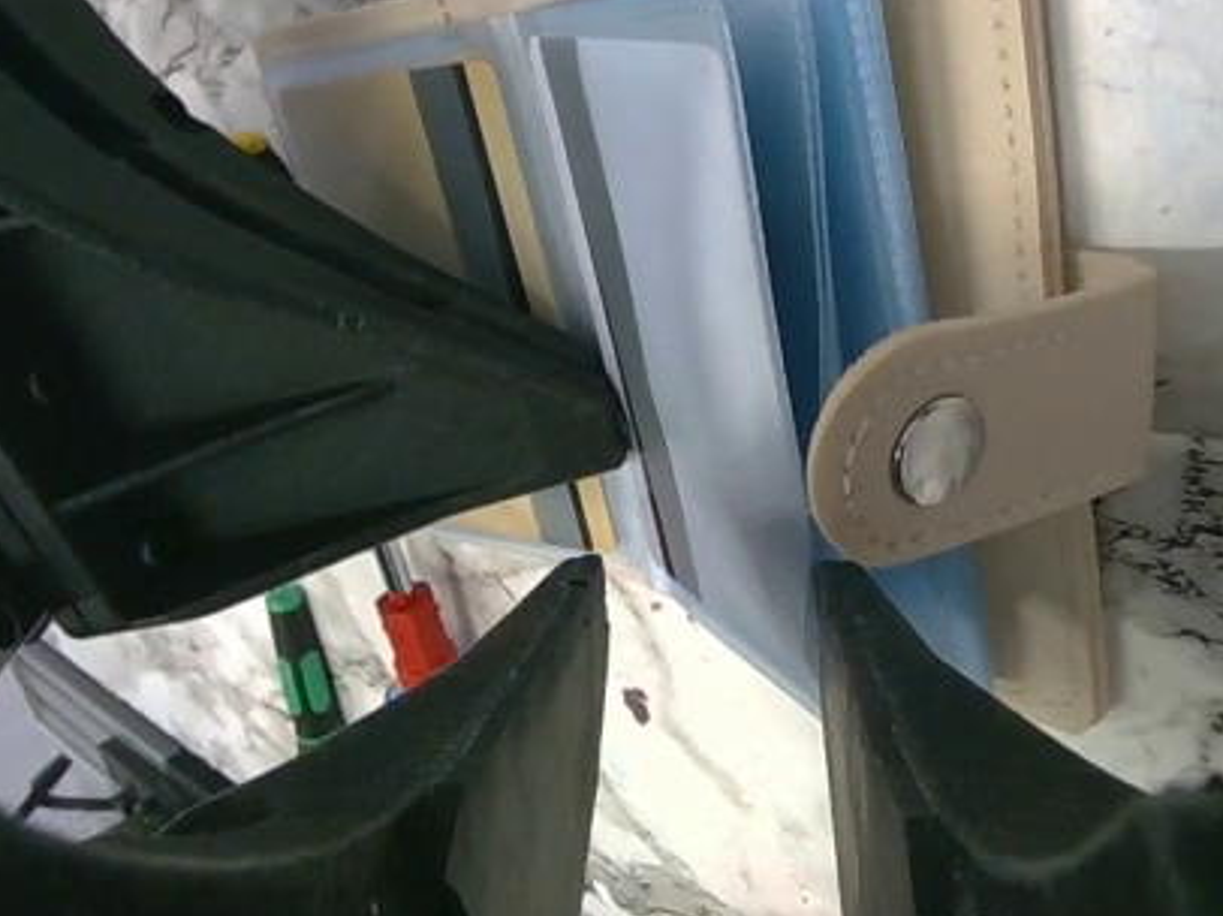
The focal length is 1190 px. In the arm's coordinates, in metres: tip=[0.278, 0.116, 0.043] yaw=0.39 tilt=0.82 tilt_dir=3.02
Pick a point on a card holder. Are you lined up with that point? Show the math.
Card holder: pixel (1037, 348)
Spot straight below the gripper: (782, 539)
Offset right in the picture ≈ 0.034 m
Offset up in the picture ≈ 0.038 m
Picture right, in the arm's axes = (cos(yaw), sin(yaw)) = (cos(0.39), sin(0.39)) = (0.925, 0.380)
Picture up, in the arm's axes = (-sin(yaw), cos(yaw)) = (-0.380, 0.925)
Move = offset right × picture right + offset up × picture up = 0.034 × (0.925, 0.380) + 0.038 × (-0.380, 0.925) = (0.017, 0.048) m
Goal = tip + move = (0.278, 0.116) + (0.017, 0.048) = (0.295, 0.164) m
Distance to move = √(0.017² + 0.048²) = 0.051 m
Lined up (within 0.02 m)? 0.051 ≥ 0.02, so no
